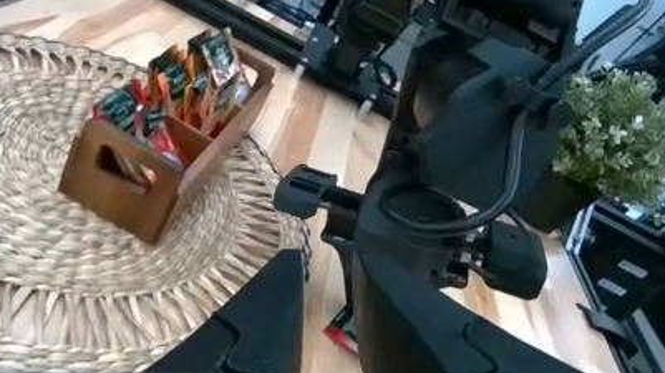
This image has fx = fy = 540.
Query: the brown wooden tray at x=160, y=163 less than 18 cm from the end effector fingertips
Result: Nope.
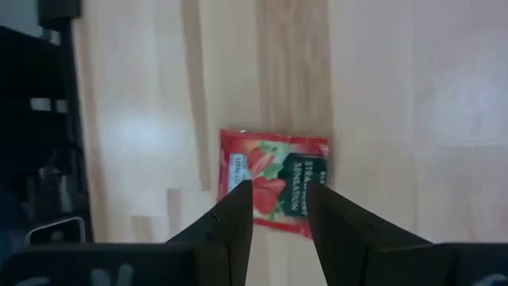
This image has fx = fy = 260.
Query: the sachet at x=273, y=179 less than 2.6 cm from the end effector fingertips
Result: Nope.
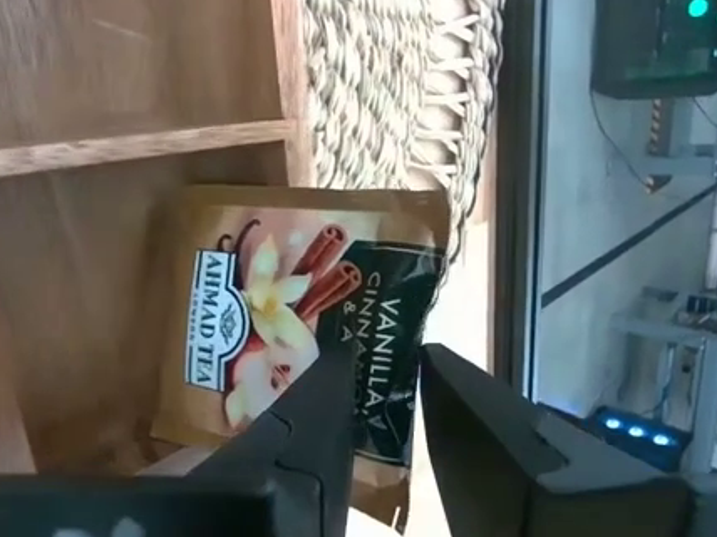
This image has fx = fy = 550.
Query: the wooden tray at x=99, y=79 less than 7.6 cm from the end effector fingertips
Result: Nope.
